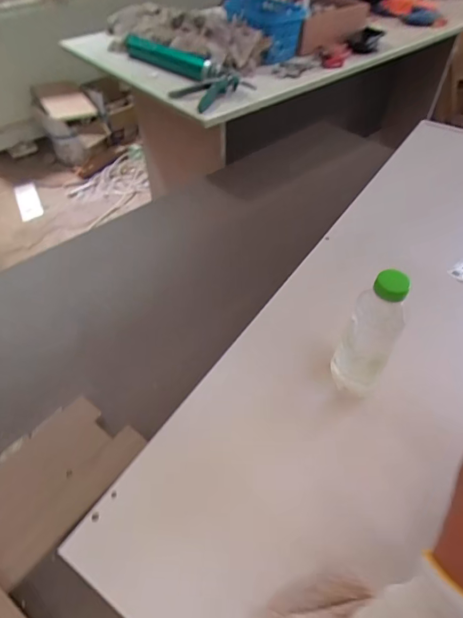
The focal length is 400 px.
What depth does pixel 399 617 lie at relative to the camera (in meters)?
0.409

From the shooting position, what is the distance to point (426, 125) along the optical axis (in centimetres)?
122.2

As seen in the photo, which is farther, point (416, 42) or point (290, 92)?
point (416, 42)

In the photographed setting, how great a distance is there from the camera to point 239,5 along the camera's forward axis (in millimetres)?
1134

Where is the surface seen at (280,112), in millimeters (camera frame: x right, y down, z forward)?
(140, -556, 1131)

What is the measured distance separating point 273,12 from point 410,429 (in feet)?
3.653

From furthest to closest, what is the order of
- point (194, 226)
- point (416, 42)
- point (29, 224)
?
1. point (29, 224)
2. point (416, 42)
3. point (194, 226)

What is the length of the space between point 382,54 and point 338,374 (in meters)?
1.220

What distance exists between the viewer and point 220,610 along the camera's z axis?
1.458 ft

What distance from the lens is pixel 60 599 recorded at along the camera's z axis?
0.474 meters

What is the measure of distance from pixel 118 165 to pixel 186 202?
1.241 m

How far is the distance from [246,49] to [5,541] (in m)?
1.233

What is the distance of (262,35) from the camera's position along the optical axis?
112.4cm

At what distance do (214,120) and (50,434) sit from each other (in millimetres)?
753

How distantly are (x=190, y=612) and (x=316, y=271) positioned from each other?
585 millimetres

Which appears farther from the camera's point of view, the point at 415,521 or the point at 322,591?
the point at 415,521

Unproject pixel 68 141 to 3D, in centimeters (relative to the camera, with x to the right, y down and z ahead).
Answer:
(-81.1, -83.0, 197.9)

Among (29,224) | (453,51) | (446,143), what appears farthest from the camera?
(453,51)

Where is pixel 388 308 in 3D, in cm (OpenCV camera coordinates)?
(19.7, -0.1, 50.3)

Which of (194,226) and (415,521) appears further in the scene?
(194,226)

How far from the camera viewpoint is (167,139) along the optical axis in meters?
1.338

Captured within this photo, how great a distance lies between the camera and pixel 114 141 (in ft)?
6.966

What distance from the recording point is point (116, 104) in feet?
6.918
